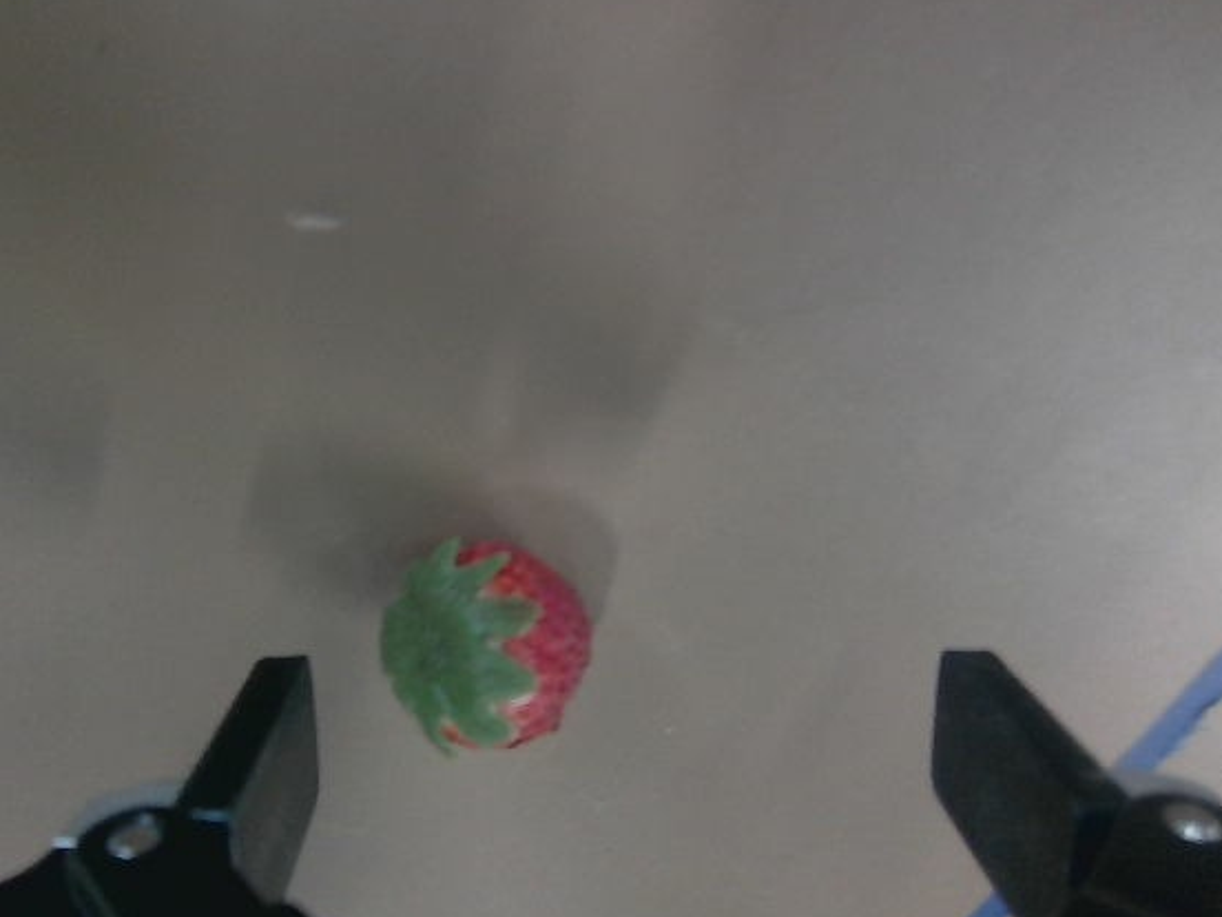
Prompt: Planning a pinch grasp on the strawberry: how wide is it?
Response: Somewhere near 3.1cm.

